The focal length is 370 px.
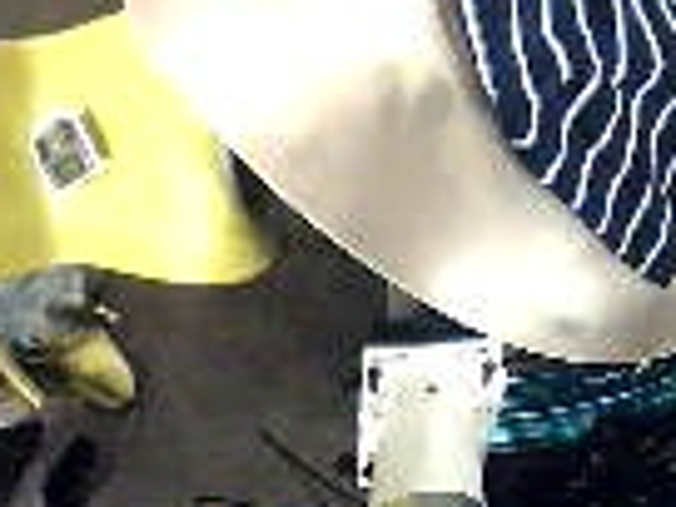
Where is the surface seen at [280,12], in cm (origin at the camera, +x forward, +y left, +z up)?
(21.4, 2.3, 15.2)

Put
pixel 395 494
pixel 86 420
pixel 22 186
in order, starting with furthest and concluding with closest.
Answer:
pixel 86 420, pixel 22 186, pixel 395 494

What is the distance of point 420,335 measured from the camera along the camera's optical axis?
14.76 inches

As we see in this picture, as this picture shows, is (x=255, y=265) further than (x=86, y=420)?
No

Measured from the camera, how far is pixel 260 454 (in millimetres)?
1396

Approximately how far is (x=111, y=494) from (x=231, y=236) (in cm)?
201.2

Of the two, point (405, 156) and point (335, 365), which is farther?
point (335, 365)

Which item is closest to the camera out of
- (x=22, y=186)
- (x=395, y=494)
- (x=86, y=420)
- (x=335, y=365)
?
(x=395, y=494)

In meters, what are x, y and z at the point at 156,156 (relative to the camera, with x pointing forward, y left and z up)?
(0.567, 0.295, 0.165)

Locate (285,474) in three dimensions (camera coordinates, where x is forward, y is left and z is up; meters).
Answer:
(1.416, 0.127, -0.868)

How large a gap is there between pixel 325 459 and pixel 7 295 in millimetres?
1270

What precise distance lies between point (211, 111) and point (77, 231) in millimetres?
575

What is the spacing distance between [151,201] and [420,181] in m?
0.504

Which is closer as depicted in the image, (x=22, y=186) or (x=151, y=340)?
(x=22, y=186)

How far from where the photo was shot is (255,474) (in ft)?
4.720

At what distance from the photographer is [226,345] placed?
124.4cm

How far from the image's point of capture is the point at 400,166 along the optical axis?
247 mm

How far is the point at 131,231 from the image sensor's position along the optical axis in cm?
61.1

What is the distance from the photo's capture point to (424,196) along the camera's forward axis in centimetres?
25.3

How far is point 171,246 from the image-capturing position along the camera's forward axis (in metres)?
0.610

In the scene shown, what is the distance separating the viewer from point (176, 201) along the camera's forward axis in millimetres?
588

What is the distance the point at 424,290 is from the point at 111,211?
579 millimetres

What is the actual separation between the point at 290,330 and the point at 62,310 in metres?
0.751
